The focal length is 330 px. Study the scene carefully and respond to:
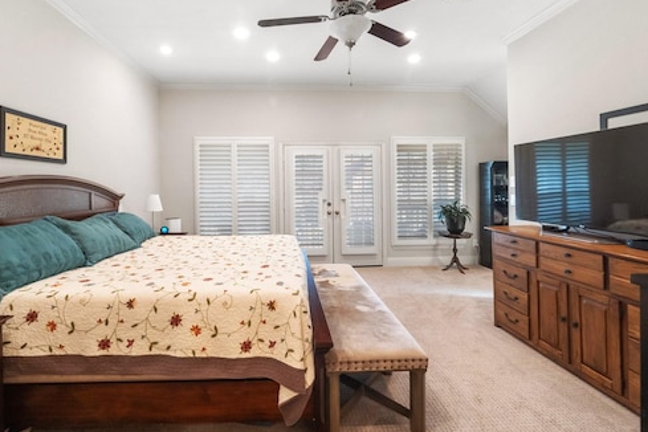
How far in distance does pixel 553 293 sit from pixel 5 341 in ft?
11.1

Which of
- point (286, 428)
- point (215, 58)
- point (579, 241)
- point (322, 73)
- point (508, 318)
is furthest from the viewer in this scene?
point (322, 73)

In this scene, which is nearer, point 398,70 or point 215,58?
point 215,58

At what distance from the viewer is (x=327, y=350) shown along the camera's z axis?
65.7 inches

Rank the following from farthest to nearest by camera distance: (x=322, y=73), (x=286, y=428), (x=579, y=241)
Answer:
(x=322, y=73) > (x=579, y=241) > (x=286, y=428)

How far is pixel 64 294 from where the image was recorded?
5.17ft

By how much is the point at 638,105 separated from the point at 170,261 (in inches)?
136

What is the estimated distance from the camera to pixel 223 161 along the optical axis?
4.93m

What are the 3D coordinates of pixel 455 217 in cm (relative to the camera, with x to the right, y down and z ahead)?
(192, 0, 512)

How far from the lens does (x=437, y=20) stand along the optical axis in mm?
3156

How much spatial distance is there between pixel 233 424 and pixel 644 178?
283 centimetres

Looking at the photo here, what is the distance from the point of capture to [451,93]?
17.5 ft

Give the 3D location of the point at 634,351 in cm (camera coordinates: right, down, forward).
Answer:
(173, 75, 207)

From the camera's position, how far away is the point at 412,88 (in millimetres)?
5220

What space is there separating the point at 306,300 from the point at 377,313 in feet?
2.01

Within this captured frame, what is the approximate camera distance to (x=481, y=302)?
388 cm

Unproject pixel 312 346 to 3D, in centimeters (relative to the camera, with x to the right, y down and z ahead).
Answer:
(-7, 63, 167)

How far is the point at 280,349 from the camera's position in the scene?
1.65 meters

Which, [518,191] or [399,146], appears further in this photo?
[399,146]

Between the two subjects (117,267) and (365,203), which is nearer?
(117,267)

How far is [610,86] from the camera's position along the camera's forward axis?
2.59 metres

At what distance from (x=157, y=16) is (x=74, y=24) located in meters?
0.75

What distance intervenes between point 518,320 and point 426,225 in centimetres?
256
